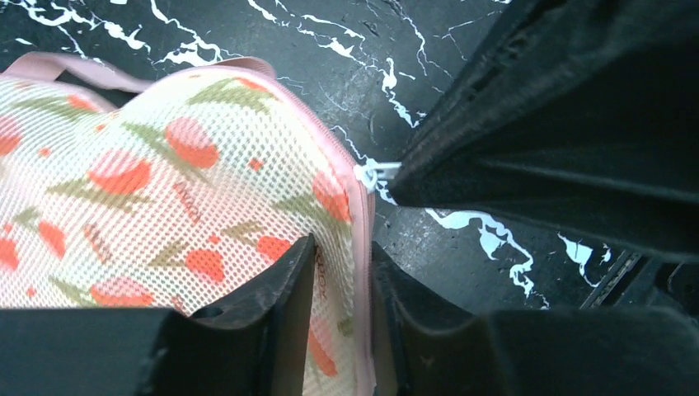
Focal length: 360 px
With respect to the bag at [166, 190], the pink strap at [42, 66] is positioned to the left in the frame.
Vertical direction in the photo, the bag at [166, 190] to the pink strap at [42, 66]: up.
